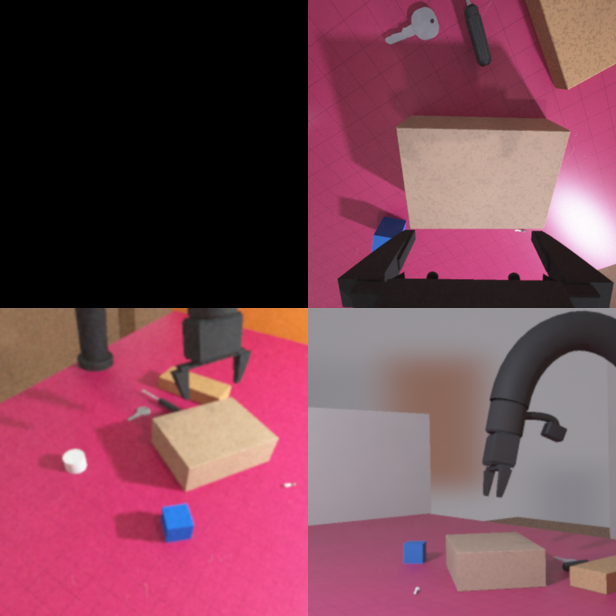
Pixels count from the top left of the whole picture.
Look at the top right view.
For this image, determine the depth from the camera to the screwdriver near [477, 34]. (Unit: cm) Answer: In camera coordinates, the screwdriver near [477, 34] has a depth of 16.8 cm.
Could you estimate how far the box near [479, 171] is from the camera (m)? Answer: Seen from the camera, the box near [479, 171] lies at a depth of 0.183 m.
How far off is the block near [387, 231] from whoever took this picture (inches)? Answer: From the lens, the block near [387, 231] is about 10.1 in away.
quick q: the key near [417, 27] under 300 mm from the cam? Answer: yes
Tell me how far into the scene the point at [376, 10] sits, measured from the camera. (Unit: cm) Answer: The point at [376, 10] has a depth from the camera of 17.3 cm.
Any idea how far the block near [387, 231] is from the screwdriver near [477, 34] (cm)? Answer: The 3D distance between the block near [387, 231] and the screwdriver near [477, 34] comes to 27.0 cm.
